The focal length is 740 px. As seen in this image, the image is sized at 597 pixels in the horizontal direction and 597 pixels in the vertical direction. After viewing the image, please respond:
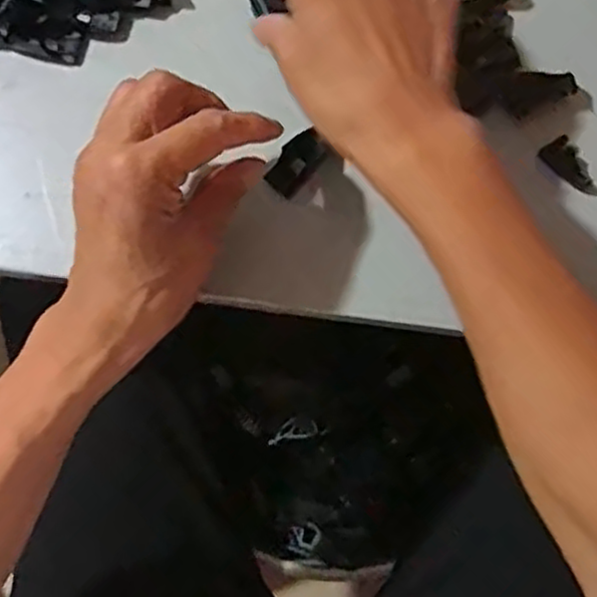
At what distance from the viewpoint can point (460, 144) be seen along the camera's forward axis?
294 mm

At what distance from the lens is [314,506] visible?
0.56 m

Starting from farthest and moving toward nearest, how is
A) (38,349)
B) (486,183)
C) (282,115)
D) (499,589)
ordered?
(499,589), (282,115), (38,349), (486,183)

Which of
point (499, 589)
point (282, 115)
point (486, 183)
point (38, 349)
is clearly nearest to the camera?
point (486, 183)

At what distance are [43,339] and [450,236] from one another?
0.598 ft

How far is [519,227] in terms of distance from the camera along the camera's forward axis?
11.58 inches

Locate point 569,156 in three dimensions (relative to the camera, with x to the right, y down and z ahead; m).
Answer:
(0.140, -0.073, 0.372)

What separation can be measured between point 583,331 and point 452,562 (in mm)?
247

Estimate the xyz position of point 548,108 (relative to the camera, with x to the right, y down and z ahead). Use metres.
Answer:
(0.132, -0.100, 0.378)

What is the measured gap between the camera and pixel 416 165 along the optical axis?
0.30 meters

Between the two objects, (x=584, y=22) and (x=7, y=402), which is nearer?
(x=7, y=402)

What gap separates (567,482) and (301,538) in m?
0.30

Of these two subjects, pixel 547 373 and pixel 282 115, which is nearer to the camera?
pixel 547 373

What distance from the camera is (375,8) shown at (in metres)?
0.30

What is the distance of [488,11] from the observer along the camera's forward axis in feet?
1.29

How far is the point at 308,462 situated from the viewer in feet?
1.87

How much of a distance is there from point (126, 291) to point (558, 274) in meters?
0.18

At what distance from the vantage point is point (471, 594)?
0.46 meters

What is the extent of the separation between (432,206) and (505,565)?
26.8cm

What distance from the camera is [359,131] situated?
0.30 m

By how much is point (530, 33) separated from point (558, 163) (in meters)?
0.08

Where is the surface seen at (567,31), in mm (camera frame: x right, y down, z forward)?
(149, -148, 395)

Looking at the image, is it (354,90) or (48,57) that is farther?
(48,57)
